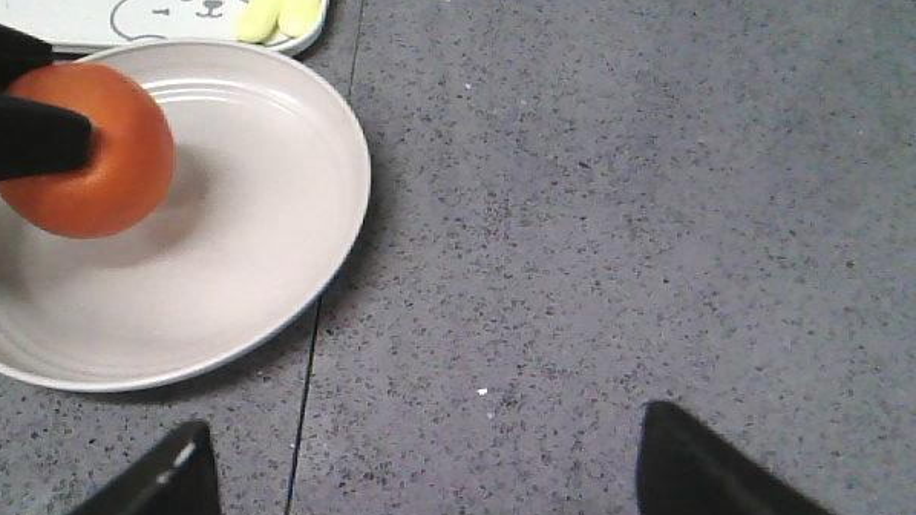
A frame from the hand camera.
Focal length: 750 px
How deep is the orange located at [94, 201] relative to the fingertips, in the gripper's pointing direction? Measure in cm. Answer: 18.1 cm.
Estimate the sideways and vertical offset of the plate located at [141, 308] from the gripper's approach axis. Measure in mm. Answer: 124 mm left / 63 mm down.
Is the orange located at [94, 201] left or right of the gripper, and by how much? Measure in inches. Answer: 5.0 in left.
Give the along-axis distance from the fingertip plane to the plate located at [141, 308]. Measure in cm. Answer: 20.3 cm.
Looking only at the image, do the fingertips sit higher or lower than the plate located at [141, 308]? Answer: Lower.
